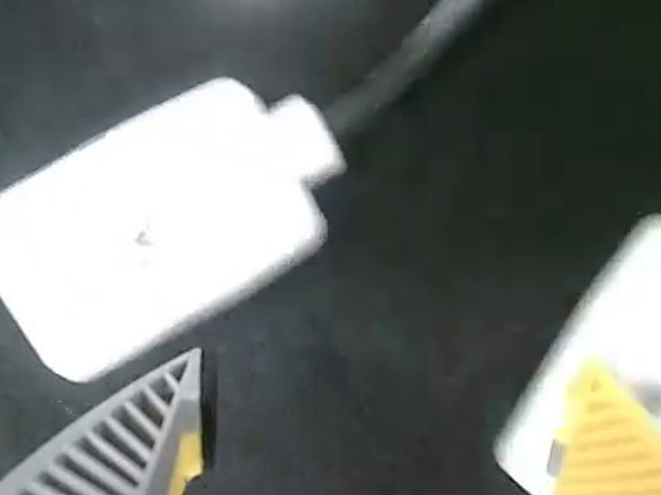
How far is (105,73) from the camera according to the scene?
12.7 centimetres

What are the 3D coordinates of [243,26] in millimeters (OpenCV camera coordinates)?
(-14, -37, 126)

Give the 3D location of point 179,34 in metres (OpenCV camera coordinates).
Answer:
(-0.025, -0.035, 0.126)

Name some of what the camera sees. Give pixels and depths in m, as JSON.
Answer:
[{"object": "white socket", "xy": [150, 241], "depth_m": 0.114}]

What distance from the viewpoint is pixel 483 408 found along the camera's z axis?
0.475ft

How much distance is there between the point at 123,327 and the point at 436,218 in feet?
0.186

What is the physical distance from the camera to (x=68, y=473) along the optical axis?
92mm

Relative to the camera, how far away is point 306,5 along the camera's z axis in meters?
0.126

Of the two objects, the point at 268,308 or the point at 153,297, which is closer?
the point at 153,297

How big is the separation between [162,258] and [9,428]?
0.057 metres

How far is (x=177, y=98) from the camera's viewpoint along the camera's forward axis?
129 millimetres

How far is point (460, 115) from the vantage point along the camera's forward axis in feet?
0.430

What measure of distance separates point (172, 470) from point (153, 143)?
0.047 m

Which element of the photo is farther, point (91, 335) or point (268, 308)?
point (268, 308)

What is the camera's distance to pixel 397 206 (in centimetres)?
13.5

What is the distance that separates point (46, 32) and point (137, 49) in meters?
0.016

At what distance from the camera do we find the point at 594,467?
11.0cm
